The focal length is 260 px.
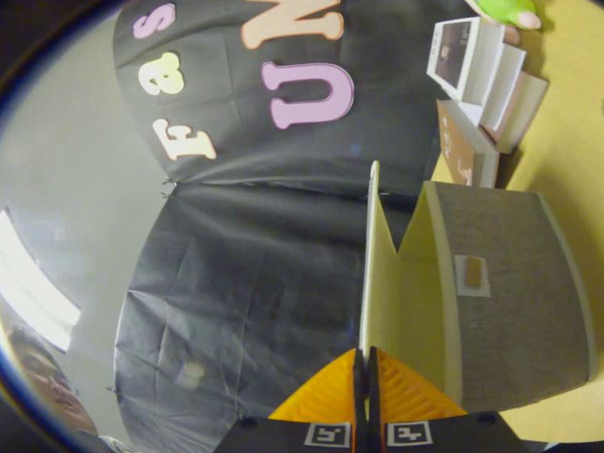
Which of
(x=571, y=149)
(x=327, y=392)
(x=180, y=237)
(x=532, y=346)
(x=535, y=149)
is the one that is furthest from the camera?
(x=180, y=237)

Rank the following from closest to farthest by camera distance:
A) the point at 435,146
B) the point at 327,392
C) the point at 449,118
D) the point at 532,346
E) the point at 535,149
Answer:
the point at 327,392 → the point at 532,346 → the point at 535,149 → the point at 449,118 → the point at 435,146

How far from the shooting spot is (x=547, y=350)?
10.3cm

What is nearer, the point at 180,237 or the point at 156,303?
the point at 156,303

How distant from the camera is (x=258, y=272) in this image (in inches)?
37.94

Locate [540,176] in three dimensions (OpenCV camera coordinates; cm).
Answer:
(30.7, -9.1, 23.5)

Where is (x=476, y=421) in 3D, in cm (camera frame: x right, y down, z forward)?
(4.8, 6.9, 4.4)

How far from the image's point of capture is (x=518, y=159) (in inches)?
10.98

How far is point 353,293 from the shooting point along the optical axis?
84.8cm

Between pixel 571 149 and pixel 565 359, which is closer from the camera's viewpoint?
pixel 565 359

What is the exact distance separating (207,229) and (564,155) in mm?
1207

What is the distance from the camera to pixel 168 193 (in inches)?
54.48

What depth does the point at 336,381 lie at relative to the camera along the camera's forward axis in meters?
0.10

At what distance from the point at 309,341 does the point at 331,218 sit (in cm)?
52.3

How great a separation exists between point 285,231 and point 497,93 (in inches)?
35.28

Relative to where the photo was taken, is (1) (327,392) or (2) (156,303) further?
(2) (156,303)

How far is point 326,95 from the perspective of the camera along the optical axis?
2.387 ft

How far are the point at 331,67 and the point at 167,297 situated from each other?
1.14 meters

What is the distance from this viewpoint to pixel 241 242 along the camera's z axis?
1054mm

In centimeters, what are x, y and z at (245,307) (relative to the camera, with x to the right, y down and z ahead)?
(-22.0, 32.8, 89.6)

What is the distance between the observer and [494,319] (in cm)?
13.5

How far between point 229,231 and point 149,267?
1.559 feet

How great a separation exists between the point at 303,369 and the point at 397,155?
0.90m
